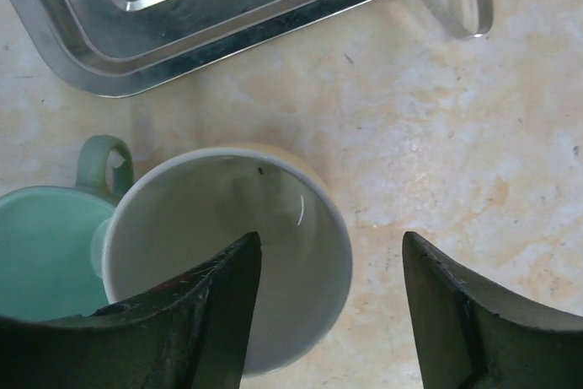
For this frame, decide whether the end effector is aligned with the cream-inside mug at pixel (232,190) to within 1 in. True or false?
false
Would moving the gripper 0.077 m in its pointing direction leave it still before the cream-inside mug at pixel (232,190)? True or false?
false
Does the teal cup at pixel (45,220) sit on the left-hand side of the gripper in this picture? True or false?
true
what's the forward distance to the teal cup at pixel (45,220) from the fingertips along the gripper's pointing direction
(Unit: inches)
0.7 in more.
